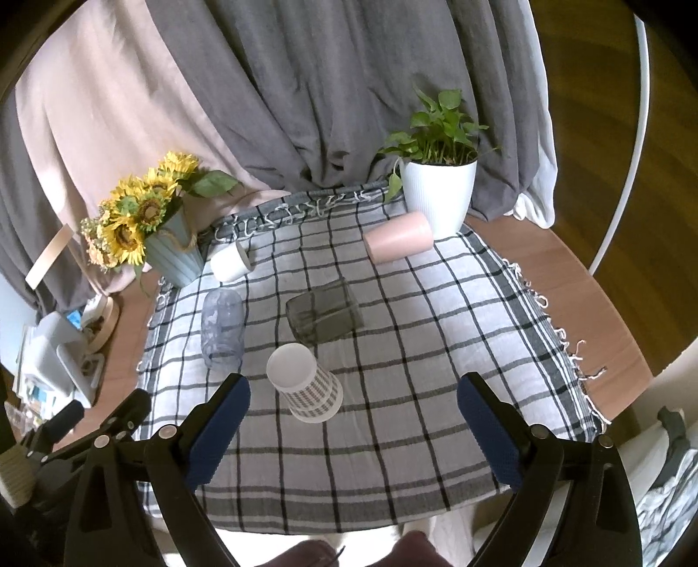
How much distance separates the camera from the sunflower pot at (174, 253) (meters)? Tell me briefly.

Looking through the camera, the sunflower pot at (174, 253) is about 0.456 meters away.

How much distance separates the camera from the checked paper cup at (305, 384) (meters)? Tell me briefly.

Looking through the camera, the checked paper cup at (305, 384) is about 0.249 meters away.

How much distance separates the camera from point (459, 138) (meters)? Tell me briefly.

Looking through the camera, point (459, 138) is about 0.332 meters away.

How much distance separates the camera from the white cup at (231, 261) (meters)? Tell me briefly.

Looking through the camera, the white cup at (231, 261) is about 0.462 meters away.

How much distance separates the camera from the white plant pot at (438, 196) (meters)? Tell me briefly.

Looking through the camera, the white plant pot at (438, 196) is about 0.415 meters away.

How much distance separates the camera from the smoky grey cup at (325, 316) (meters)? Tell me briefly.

Looking through the camera, the smoky grey cup at (325, 316) is about 0.386 meters away.

